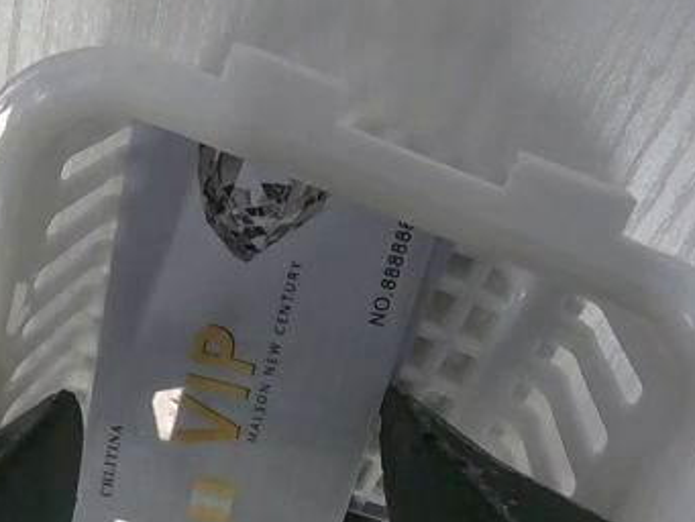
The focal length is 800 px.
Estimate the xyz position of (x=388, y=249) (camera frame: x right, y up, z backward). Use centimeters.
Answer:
(0.6, 0.2, -13.4)

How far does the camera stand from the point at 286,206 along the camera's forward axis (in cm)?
13.2

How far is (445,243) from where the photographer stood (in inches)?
5.25

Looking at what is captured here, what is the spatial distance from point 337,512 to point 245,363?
37mm

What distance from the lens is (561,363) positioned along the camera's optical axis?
0.144m

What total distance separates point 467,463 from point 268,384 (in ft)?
0.158

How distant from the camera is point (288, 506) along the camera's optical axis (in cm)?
15.5

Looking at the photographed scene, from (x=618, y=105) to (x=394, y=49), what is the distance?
0.114 feet

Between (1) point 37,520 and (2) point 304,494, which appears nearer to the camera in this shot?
(1) point 37,520

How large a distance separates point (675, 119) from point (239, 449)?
93 millimetres

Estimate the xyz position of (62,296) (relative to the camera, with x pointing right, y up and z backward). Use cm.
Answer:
(-5.5, -0.7, -14.8)

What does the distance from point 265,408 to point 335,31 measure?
0.067 m

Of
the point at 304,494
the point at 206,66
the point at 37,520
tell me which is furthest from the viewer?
the point at 304,494

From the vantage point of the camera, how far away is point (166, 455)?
0.151 m

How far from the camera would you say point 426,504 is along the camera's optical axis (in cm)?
11.3

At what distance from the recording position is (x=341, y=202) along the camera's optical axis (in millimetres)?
131

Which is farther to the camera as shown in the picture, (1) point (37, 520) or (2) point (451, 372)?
(2) point (451, 372)

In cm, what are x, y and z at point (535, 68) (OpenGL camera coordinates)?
(2.8, 2.9, -12.6)

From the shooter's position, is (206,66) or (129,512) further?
(129,512)

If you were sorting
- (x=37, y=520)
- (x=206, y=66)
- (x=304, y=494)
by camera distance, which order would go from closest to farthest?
(x=37, y=520) < (x=206, y=66) < (x=304, y=494)

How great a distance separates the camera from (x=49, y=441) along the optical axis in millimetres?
117

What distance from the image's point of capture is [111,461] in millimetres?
152
